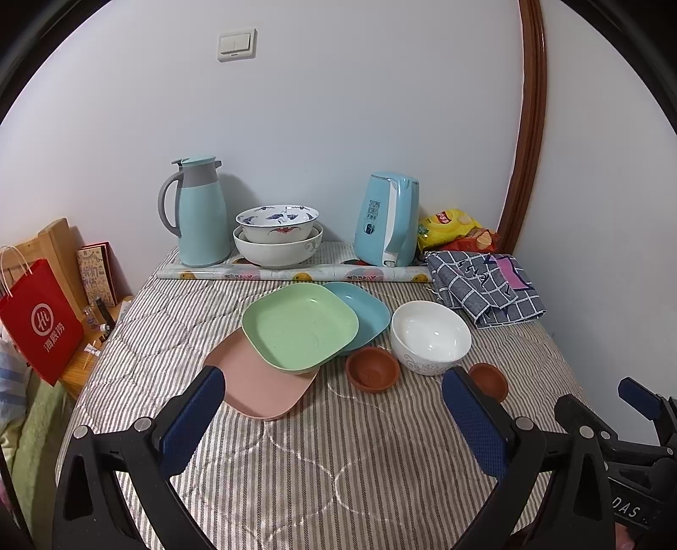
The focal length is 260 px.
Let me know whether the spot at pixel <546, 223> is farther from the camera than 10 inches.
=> yes
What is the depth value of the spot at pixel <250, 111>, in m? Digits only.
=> 0.471
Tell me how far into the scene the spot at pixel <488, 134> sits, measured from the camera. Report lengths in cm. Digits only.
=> 53.1
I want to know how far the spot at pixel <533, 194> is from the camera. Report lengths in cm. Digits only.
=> 56.0
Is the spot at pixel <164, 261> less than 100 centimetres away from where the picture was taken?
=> yes
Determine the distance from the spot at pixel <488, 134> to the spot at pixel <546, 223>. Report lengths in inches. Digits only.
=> 11.7
